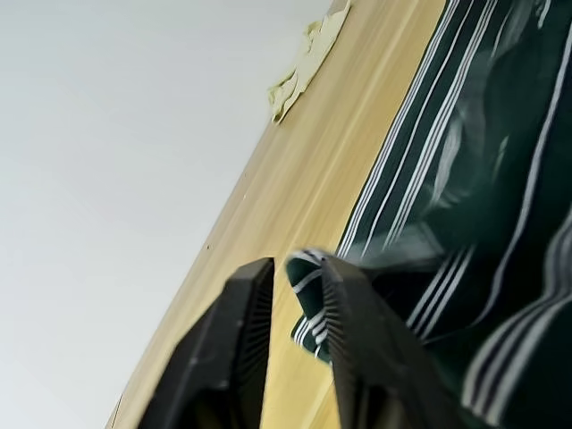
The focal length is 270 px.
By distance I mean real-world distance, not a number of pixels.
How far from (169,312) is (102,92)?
42.4 cm

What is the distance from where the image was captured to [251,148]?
1.943 ft

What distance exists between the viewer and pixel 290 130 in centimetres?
45.4

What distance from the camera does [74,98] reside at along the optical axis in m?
0.456

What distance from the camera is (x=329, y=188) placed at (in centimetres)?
24.6

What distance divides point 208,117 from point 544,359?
1.927 ft

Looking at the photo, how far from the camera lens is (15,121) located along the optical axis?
43.3 centimetres

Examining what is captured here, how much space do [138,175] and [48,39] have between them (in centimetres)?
24.5

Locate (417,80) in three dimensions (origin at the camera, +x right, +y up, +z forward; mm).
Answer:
(95, 115, 204)

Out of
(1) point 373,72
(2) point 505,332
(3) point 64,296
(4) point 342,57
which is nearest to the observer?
(2) point 505,332

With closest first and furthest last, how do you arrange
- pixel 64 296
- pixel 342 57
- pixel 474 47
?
pixel 474 47 → pixel 342 57 → pixel 64 296

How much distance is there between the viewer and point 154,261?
0.547 meters

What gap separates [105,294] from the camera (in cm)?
52.5

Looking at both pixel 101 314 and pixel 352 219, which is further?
pixel 101 314

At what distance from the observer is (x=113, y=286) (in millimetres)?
528

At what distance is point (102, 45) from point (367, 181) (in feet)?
1.771

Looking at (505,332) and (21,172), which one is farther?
(21,172)

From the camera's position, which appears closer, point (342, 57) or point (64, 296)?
point (342, 57)

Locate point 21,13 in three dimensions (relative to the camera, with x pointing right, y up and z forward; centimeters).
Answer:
(-42.7, 34.8, 40.8)

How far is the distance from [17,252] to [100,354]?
9.43 inches

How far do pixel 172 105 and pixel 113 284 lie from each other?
363 millimetres

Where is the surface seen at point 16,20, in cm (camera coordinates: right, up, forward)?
(-43.4, 33.7, 40.6)

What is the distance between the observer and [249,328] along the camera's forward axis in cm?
6.4
